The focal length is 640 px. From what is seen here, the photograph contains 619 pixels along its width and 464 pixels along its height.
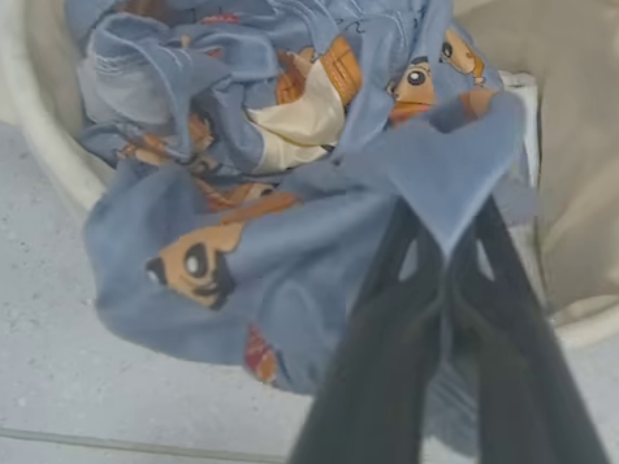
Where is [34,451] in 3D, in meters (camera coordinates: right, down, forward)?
(-0.156, 0.127, 0.442)

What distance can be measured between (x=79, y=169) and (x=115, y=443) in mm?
244

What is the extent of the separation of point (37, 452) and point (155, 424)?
6.6 cm

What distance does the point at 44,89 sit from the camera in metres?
0.26

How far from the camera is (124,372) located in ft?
1.48

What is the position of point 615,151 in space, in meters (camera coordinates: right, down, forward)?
(0.163, -0.040, 0.316)

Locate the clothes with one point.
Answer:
[250, 104]

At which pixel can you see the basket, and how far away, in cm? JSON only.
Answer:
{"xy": [600, 65], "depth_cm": 33.2}

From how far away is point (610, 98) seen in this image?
326 mm

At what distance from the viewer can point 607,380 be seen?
0.46m

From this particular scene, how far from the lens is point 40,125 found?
25.3 cm

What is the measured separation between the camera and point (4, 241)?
1.510ft

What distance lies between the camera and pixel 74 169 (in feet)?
0.82

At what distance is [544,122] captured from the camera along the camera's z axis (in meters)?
0.39
